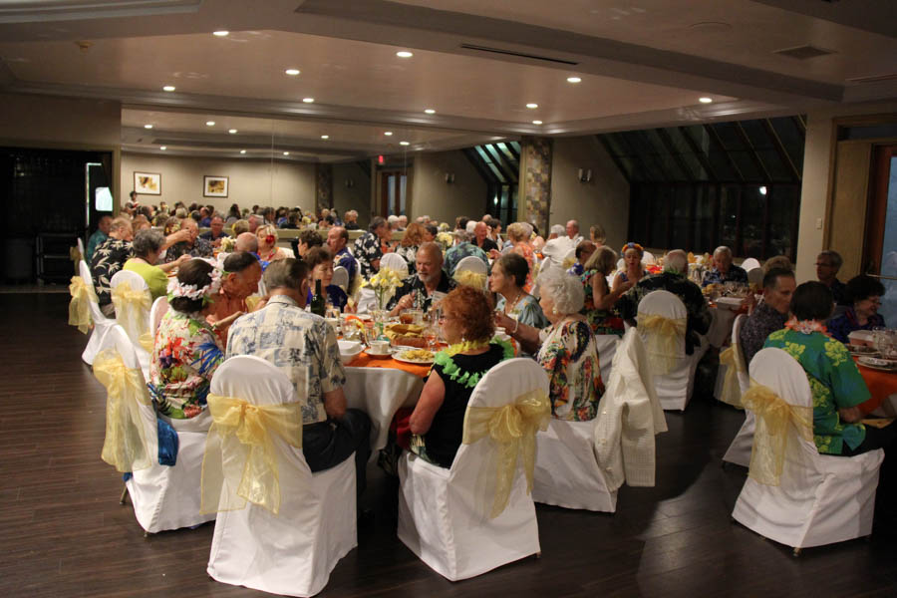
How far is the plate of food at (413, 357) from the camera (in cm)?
358.4
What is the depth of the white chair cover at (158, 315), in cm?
417.6
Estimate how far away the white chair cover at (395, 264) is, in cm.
701.6
